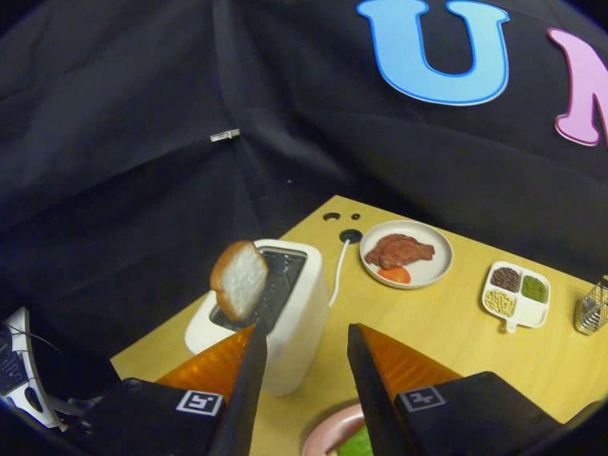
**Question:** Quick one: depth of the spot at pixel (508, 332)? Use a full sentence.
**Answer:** From the lens, the spot at pixel (508, 332) is about 329 mm away.

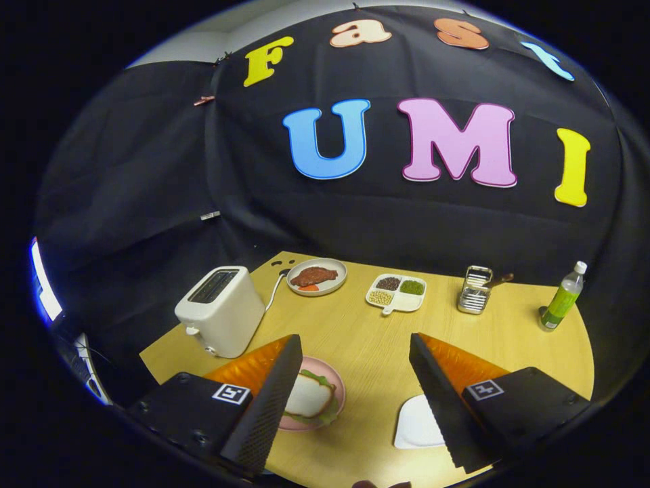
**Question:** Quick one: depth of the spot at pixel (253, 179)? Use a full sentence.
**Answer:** From the lens, the spot at pixel (253, 179) is about 931 mm away.

